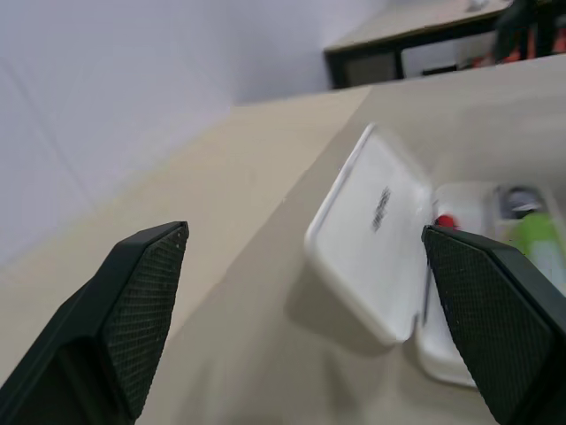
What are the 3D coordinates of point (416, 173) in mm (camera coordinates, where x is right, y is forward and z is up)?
(130, 331, 37)

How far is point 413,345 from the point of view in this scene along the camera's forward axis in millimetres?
216

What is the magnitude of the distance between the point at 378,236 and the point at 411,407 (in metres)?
0.10

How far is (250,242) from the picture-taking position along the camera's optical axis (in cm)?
39.3

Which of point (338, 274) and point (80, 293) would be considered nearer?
point (80, 293)

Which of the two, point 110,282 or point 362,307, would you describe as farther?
point 362,307

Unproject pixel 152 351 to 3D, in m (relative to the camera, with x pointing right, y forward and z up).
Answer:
(-0.028, 0.075, -0.030)

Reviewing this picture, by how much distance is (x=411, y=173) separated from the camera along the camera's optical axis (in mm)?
323

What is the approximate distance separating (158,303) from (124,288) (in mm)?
16

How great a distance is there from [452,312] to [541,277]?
2.6 centimetres

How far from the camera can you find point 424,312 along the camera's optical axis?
22.7 cm

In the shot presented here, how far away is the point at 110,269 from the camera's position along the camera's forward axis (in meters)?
0.07

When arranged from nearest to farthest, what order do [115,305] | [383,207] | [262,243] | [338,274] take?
[115,305] < [338,274] < [383,207] < [262,243]

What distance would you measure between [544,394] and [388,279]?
0.16 meters

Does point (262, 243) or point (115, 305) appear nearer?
point (115, 305)

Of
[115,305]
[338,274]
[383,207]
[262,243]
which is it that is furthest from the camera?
[262,243]

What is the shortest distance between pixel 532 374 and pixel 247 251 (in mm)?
327

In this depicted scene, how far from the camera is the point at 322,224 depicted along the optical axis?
19.8 cm

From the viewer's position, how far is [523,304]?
6.2 centimetres

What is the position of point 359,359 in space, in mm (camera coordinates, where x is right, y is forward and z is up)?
(50, 220, -94)

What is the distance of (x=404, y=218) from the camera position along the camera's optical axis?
0.28 meters

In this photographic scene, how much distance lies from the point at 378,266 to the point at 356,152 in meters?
0.09

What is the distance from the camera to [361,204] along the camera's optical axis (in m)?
0.24
